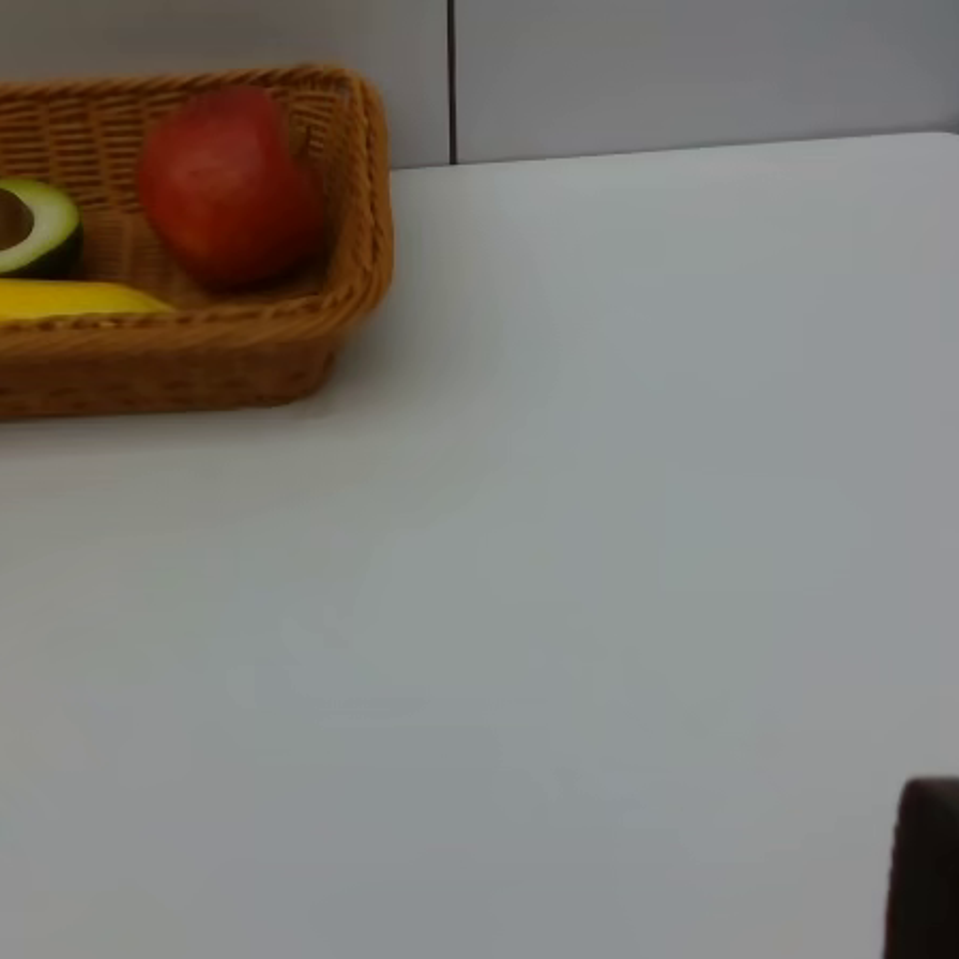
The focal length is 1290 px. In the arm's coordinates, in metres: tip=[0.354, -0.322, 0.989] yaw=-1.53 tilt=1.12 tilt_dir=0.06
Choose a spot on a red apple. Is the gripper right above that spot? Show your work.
Red apple: pixel (227, 193)
Spot straight below the gripper: below the image
Offset right in the image ≈ -0.076 m
Offset up in the image ≈ 0.397 m
Image right, in the arm's axes = (cos(yaw), sin(yaw)) = (cos(-1.53), sin(-1.53)) = (0.041, -0.999)
Image up, in the arm's axes = (-sin(yaw), cos(yaw)) = (0.999, 0.041)
Move = offset right × image right + offset up × image up = -0.076 × (0.041, -0.999) + 0.397 × (0.999, 0.041) = (0.393, 0.092) m
Target = tip + move = (0.354, -0.322) + (0.393, 0.092) = (0.747, -0.230) m
Length of the move = √(0.393² + 0.092²) = 0.404 m
Lined up (within 0.02 m)? 0.404 ≥ 0.02, so no
